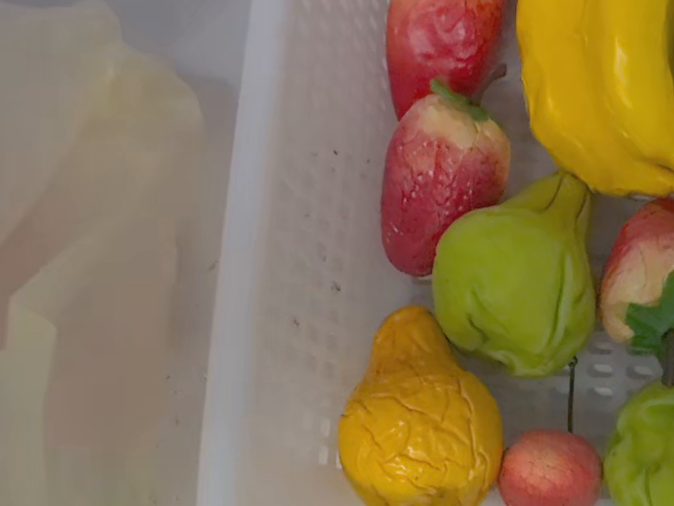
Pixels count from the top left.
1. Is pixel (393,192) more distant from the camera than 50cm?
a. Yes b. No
b
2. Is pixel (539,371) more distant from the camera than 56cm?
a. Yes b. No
b
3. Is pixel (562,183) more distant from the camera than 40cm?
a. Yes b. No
b
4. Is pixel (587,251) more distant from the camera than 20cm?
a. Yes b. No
a
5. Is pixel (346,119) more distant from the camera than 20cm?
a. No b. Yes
b
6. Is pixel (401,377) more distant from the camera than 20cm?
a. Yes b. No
a
